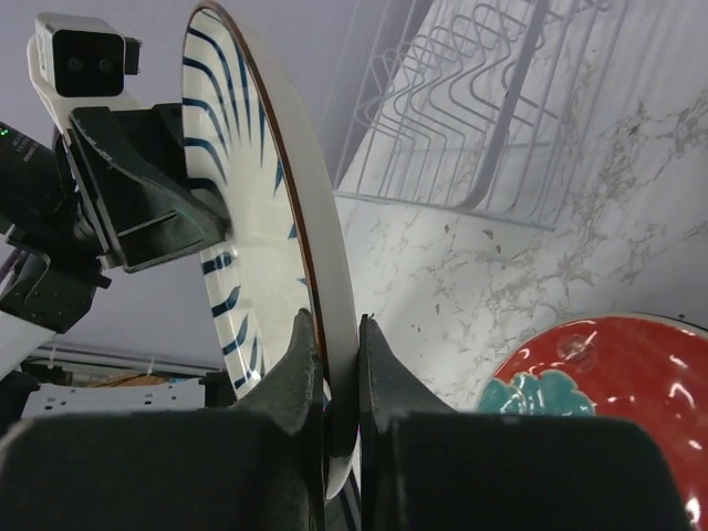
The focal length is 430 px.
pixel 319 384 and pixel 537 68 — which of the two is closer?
pixel 319 384

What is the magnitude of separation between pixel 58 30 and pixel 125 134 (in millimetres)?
66

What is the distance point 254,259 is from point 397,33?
0.564 metres

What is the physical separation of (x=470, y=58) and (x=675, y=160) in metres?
0.278

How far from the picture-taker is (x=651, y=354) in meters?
0.232

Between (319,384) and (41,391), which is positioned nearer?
(319,384)

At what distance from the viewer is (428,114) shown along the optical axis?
1.750 ft

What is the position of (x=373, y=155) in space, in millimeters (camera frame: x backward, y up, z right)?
(-639, 164, 32)

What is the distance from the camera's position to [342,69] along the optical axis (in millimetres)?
664

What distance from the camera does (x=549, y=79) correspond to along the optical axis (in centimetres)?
37.2

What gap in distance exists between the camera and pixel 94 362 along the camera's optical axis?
0.842m

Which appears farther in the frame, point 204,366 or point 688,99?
point 204,366

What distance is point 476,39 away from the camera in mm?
484

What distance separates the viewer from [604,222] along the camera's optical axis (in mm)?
305

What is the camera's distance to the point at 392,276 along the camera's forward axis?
52.3cm

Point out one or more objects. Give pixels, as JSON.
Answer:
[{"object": "white wire dish rack", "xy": [475, 100]}]

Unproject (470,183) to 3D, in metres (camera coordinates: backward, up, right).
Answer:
(-0.436, 0.084, 0.120)
